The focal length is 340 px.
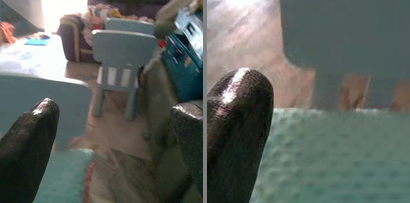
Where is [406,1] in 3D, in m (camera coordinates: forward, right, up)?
(0.465, 0.141, 0.144)

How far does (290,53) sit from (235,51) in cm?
75.8

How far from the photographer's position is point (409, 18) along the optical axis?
48.1 centimetres

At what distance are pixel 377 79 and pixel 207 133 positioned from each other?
50.2 centimetres

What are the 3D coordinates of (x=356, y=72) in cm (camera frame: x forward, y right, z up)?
(54.3, 7.8, 4.8)

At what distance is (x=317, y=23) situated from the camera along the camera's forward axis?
1.603 feet

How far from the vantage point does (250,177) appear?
93 millimetres

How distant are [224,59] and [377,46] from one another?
796 millimetres

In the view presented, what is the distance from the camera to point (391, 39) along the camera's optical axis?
50.4 cm

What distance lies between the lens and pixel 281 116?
0.496 metres

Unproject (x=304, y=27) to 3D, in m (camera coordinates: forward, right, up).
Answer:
(0.494, -0.006, 0.108)

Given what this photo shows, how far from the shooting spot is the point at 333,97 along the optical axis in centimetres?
56.8

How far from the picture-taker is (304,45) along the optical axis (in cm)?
51.3

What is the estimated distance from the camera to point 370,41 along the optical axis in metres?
0.506

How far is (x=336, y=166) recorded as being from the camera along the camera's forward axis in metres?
0.427

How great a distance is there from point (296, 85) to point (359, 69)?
628mm
